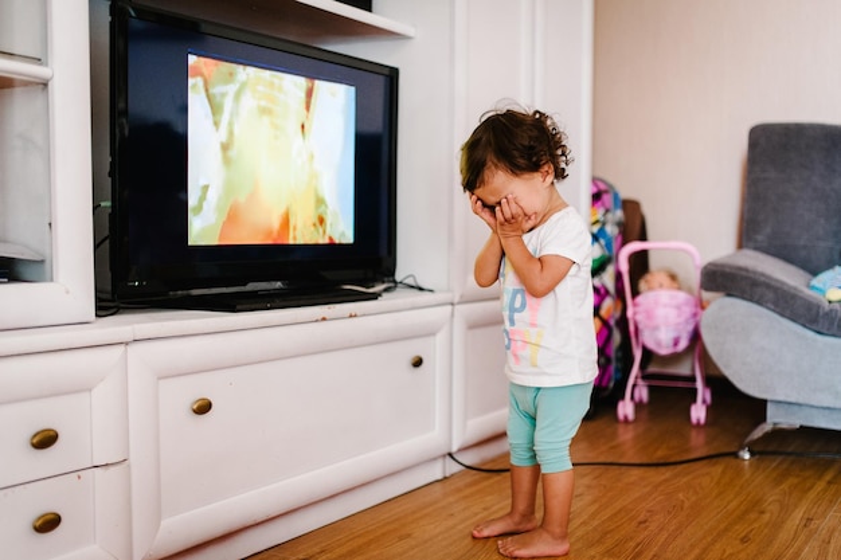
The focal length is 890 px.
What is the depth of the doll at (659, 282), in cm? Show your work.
Endpoints: (638, 284), (679, 280)
Real size ≈ 16.0 cm
Size in the image = √((679 − 638)² + (284 − 280)²) = 41 px
Depth = focal length × real size / size in the image = 890 × 16.0 / 41 = 347.3 cm
